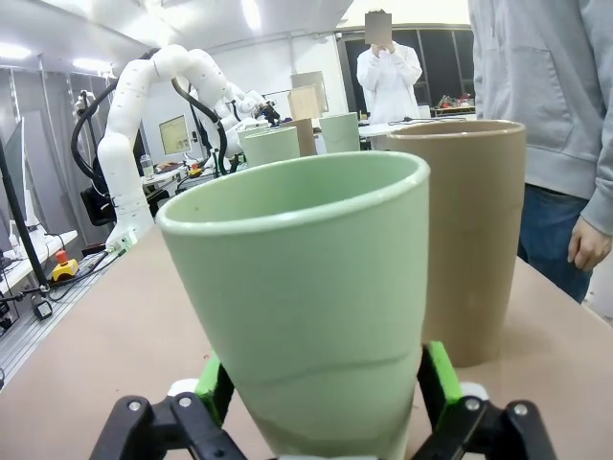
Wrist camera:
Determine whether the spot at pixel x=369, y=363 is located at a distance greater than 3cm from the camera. yes
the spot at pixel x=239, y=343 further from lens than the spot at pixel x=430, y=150 no
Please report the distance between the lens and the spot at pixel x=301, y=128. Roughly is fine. about 85cm
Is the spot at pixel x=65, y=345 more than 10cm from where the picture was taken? yes
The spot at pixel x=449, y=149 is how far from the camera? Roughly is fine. about 16cm
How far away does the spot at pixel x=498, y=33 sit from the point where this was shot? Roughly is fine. about 52cm
